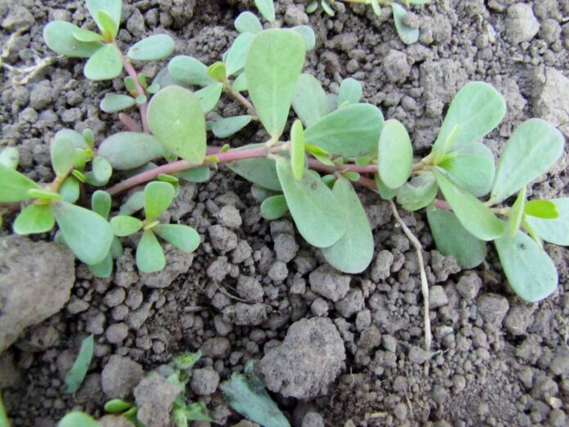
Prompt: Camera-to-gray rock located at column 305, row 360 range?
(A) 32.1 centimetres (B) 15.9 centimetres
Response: B

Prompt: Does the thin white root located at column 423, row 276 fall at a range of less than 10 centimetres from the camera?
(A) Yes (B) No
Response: B

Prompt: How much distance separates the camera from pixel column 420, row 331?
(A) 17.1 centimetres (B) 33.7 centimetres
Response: A

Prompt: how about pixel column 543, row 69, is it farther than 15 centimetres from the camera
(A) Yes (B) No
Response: A

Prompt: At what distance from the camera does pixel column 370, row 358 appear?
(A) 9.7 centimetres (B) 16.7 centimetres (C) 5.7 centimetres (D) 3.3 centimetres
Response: B

